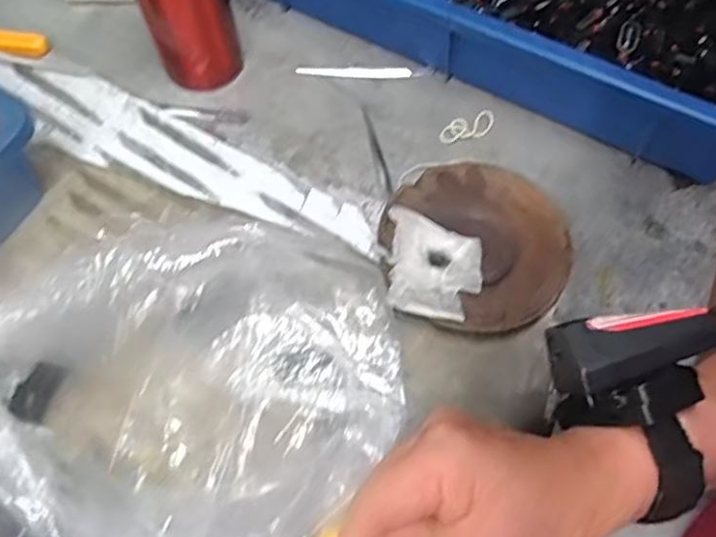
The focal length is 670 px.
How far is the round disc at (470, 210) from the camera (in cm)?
41.7
